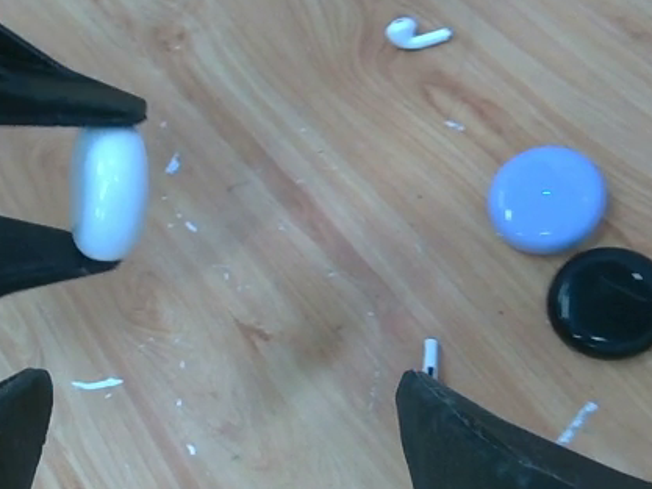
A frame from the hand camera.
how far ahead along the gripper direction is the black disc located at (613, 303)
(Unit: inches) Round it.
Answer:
3 in.
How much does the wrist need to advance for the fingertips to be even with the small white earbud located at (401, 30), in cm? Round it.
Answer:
24 cm.
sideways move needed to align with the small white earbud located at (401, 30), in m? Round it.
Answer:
Right 0.09 m.
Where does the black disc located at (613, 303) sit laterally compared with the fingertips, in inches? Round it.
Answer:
Right 6 in.
